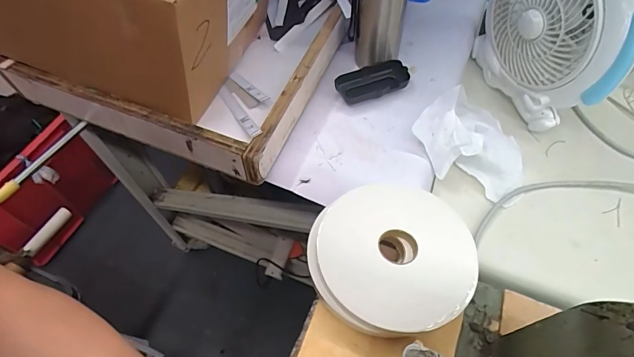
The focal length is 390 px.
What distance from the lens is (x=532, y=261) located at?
530mm

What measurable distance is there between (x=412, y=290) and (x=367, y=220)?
8.5 centimetres

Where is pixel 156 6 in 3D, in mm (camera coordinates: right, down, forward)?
(-147, -158, 359)

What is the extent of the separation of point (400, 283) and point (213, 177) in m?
0.780

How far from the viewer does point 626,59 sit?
1.572ft

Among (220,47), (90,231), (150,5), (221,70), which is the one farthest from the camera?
(90,231)

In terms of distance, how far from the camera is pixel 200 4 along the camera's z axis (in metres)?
0.381

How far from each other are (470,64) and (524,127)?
0.498ft

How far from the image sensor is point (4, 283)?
0.267 m

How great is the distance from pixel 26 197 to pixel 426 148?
3.443 ft

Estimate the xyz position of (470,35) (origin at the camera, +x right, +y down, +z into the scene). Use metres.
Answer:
(0.271, -0.252, 0.689)

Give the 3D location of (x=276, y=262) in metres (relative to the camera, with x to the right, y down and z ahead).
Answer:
(-0.104, 0.213, 0.993)

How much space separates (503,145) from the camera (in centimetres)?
58.2

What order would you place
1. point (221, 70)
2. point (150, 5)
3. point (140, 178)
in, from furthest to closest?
point (140, 178)
point (221, 70)
point (150, 5)

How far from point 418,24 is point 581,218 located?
391 millimetres

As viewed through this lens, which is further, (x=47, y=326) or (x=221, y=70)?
(x=221, y=70)

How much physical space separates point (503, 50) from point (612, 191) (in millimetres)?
269

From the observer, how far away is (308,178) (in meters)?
0.519

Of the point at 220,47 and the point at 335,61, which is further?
the point at 335,61

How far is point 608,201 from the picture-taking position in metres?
0.577

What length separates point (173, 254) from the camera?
4.203ft

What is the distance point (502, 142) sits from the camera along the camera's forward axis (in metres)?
0.581

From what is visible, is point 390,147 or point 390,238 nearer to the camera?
point 390,238
